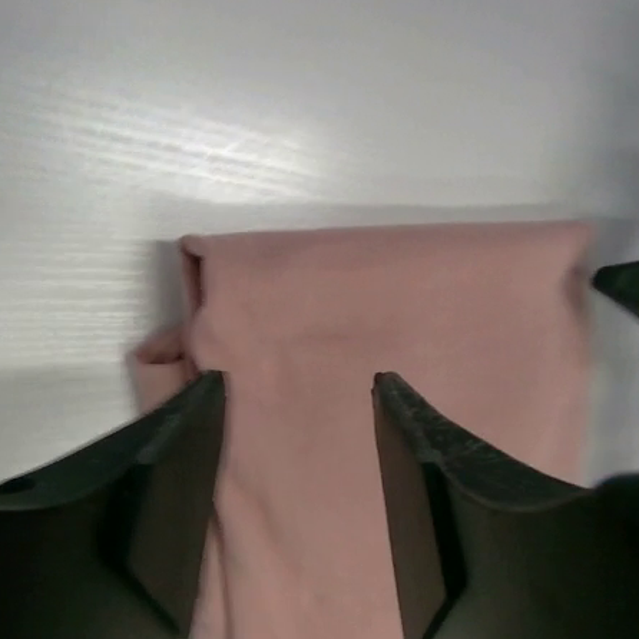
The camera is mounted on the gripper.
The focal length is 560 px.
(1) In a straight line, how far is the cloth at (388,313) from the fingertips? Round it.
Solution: 12 cm
